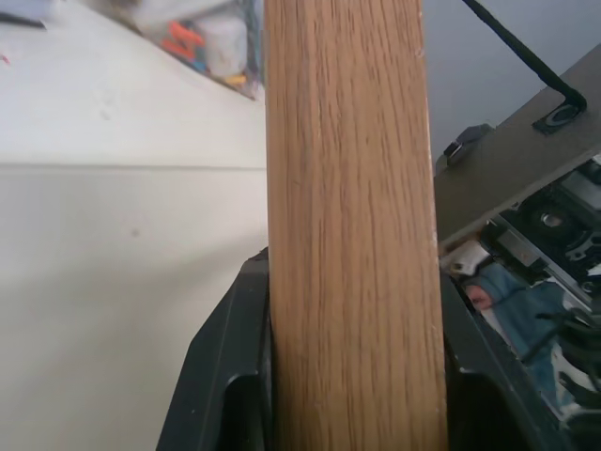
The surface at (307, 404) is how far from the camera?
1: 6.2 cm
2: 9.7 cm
1
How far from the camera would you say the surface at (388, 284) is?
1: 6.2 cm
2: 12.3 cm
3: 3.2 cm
1
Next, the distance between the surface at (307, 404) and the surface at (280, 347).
1.0 cm
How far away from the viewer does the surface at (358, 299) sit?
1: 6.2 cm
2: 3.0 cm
1
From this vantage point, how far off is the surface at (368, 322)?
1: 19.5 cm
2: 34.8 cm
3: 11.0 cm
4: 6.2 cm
4
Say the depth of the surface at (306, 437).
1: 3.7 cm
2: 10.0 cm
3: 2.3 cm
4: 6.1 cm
4
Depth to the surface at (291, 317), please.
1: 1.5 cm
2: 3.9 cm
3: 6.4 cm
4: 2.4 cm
3
